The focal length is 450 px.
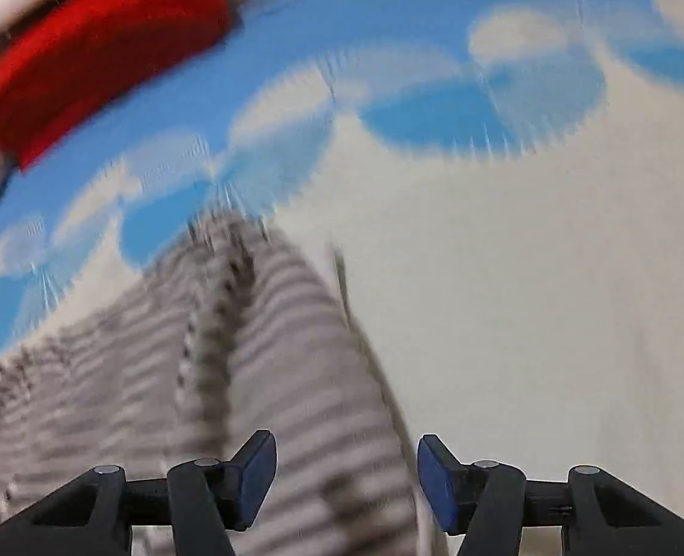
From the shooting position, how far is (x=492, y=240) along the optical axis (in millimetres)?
292

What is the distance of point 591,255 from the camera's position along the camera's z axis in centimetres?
25.8

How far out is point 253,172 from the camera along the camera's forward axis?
0.44m

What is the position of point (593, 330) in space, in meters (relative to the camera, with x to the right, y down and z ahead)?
(0.142, 0.026, 0.229)

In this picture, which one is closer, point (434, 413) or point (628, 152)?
point (434, 413)

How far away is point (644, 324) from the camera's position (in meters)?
0.22

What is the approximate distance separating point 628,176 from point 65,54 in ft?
2.95

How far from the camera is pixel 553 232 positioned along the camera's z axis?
0.28 meters

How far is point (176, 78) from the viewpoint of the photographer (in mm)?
758

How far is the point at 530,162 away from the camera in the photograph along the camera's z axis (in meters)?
0.32

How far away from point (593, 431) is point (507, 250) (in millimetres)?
130

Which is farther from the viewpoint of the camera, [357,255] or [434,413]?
[357,255]

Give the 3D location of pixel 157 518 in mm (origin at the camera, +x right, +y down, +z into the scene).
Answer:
(-38, 48, 78)

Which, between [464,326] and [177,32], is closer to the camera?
[464,326]

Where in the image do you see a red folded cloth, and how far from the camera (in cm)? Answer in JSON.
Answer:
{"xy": [103, 42], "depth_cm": 68.6}

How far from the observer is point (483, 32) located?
49.0cm

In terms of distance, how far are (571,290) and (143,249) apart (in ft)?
1.29

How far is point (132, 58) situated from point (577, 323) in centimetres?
86.8
